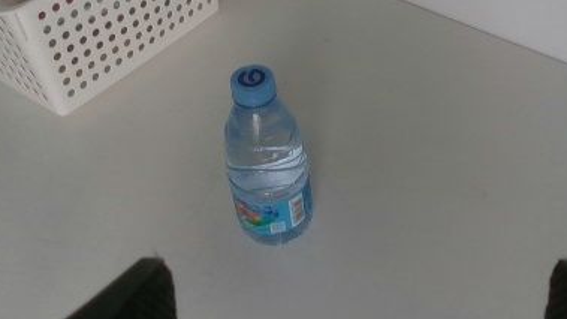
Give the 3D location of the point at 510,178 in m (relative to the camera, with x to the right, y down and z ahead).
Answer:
(0.207, 0.018, 0.607)

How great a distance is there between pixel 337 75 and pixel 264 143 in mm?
260

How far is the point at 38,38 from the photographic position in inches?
24.26

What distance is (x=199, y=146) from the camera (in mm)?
672

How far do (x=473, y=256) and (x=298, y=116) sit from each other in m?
0.230

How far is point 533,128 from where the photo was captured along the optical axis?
64.8 cm

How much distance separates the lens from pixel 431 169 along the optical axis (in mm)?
621

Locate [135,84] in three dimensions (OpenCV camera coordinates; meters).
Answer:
(-0.161, -0.082, 0.745)

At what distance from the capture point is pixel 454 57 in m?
0.732

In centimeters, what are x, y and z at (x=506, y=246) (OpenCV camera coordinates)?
(18.5, 7.2, 55.9)

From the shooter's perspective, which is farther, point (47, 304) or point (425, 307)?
point (47, 304)

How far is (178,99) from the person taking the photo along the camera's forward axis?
72.1cm

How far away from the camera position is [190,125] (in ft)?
2.272

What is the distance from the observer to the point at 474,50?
0.737 metres

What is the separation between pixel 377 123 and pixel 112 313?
58.8 cm

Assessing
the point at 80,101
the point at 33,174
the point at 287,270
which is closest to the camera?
the point at 287,270

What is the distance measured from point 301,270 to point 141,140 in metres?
0.227

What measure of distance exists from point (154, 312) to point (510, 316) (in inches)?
18.14

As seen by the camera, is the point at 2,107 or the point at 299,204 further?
the point at 2,107

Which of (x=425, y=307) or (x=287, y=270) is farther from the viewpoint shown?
(x=287, y=270)

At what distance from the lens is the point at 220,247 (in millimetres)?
586

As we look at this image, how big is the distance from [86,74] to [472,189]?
1.296 feet

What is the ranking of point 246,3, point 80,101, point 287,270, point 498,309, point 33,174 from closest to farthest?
point 498,309 → point 287,270 → point 33,174 → point 80,101 → point 246,3
